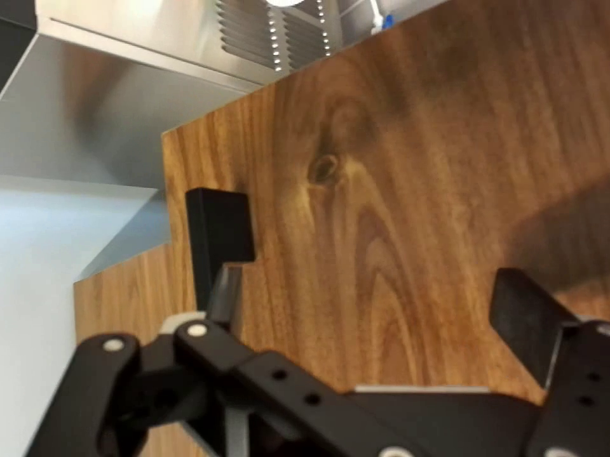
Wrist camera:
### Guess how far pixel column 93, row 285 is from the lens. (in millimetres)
Approximately 725 millimetres.

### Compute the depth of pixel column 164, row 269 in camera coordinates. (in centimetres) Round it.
Pixel column 164, row 269 sits about 56 centimetres away.

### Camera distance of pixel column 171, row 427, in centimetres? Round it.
It's about 55 centimetres away.

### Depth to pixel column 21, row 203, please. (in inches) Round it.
31 inches, roughly.

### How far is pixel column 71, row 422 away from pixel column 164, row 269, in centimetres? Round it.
Looks like 50 centimetres.

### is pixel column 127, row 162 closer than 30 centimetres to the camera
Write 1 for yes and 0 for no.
0

